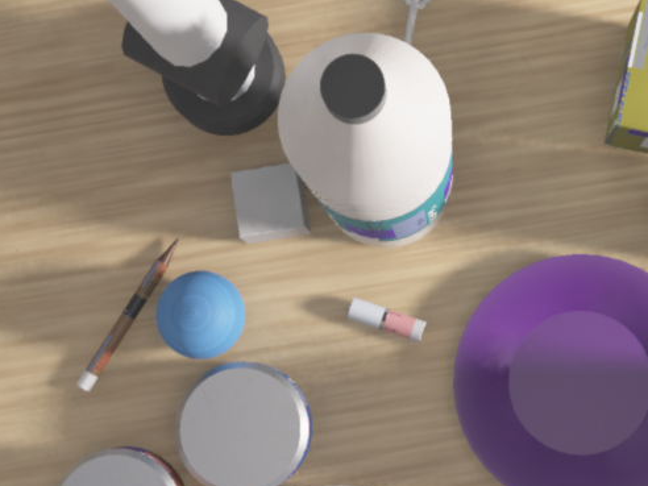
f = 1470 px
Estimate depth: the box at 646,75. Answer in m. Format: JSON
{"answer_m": 0.897}
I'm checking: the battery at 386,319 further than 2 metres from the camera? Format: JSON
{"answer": false}
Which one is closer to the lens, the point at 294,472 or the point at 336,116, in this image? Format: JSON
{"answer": "point at 336,116"}
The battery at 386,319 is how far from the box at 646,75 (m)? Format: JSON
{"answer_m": 0.227}
